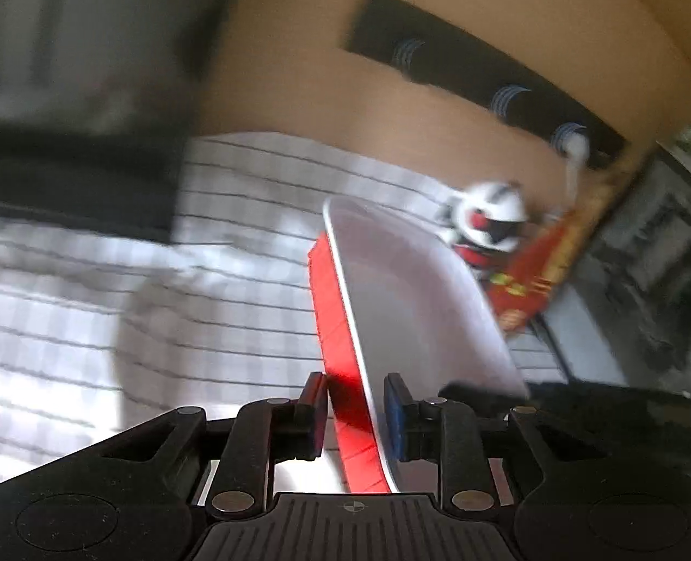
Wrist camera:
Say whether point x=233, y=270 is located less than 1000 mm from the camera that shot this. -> Yes
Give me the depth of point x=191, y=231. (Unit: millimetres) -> 487
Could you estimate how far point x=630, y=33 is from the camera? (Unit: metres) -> 0.395
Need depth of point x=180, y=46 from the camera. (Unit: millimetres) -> 271
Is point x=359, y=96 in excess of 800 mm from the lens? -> No
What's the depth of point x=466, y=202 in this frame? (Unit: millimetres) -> 506
